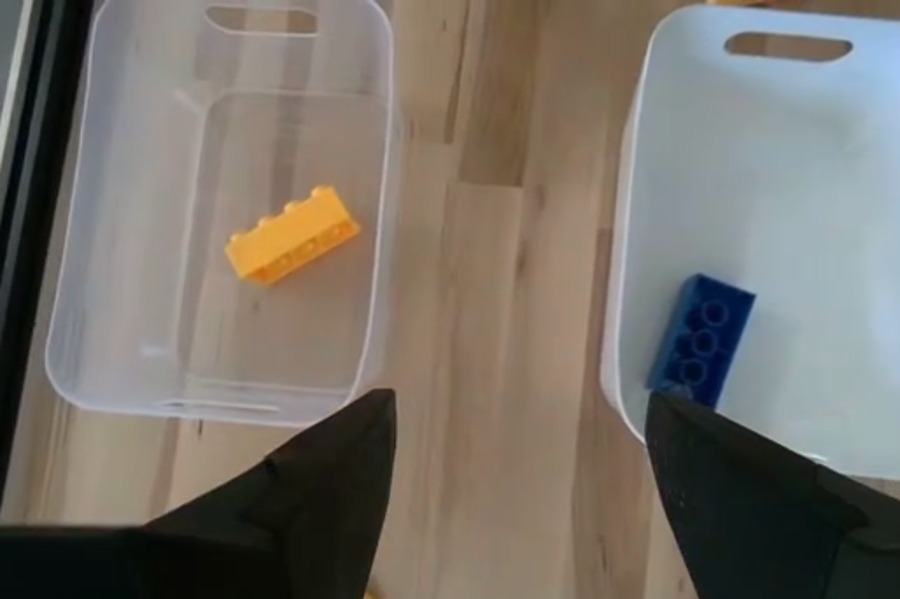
<question>Seen in this image, does the gripper lie right or left of the blue block @ (699, 337)?</question>
<answer>Left.</answer>
<question>In the picture, would the blue block @ (699, 337) be moved right or left to get to the yellow block @ (289, 235)?</question>
<answer>Left.</answer>
<question>If the robot picked up the blue block @ (699, 337), which way would it have to carry it in the image to reach the yellow block @ (289, 235), down or up?</question>
<answer>Up.</answer>
